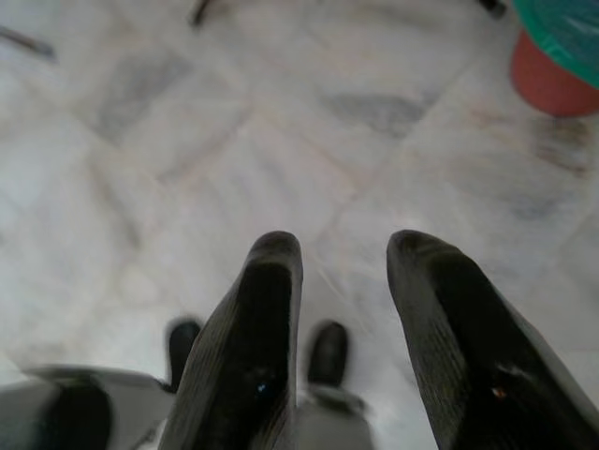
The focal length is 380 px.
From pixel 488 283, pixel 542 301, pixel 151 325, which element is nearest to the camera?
pixel 488 283

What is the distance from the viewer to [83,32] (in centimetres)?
90.6

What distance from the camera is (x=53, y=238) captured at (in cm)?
80.5

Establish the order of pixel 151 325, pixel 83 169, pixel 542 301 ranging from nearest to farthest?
pixel 542 301 → pixel 151 325 → pixel 83 169

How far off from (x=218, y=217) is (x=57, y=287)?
0.37 m

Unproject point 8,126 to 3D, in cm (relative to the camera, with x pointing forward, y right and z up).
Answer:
(89.7, -69.8, 23.4)

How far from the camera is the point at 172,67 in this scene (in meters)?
0.84

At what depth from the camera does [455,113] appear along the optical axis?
2.348 ft

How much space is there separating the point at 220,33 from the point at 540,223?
2.480 feet

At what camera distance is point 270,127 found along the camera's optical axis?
76.3 cm

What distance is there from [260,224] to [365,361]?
302mm

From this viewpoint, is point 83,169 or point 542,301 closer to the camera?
point 542,301

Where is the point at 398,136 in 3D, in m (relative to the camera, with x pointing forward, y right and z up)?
(0.709, 0.186, 0.164)

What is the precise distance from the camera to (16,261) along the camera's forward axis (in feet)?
2.67

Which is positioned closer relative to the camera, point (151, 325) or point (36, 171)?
point (151, 325)

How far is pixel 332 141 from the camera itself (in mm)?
727

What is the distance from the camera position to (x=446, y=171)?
0.68 meters

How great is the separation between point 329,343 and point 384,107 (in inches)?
17.95

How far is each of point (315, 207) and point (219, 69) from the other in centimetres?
39.2

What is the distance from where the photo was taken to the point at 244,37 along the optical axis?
834 mm

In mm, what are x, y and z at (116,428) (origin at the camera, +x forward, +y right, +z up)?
(357, -174, -195)

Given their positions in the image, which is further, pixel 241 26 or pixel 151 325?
pixel 241 26

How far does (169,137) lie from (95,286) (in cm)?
34.0
